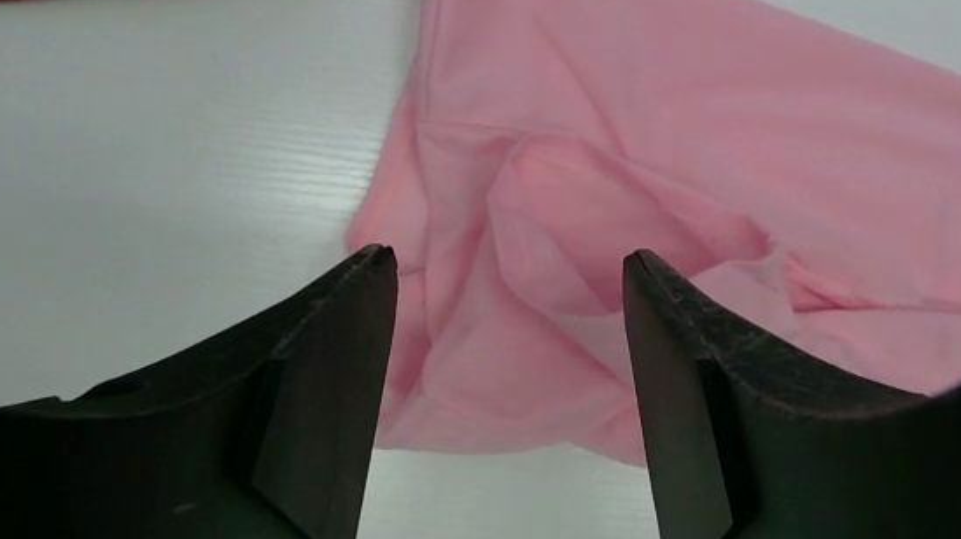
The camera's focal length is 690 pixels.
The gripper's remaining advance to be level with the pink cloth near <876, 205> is 11.6 centimeters.
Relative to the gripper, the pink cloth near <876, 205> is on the right.
